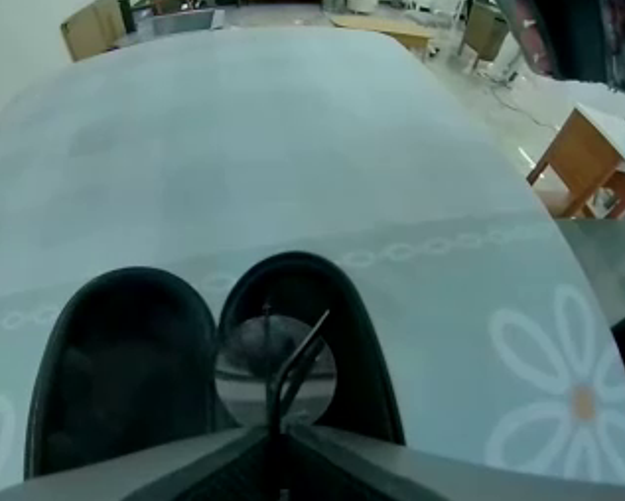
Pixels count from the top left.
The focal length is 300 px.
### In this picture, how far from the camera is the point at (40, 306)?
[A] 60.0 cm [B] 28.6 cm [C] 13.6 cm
C

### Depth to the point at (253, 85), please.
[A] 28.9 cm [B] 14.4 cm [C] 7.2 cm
A

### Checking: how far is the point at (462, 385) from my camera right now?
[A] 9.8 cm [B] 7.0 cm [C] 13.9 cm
C

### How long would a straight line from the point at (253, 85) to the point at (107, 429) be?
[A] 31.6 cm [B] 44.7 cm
A

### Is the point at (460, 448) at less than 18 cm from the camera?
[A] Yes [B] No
A

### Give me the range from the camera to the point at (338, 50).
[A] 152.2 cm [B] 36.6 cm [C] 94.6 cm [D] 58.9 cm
B

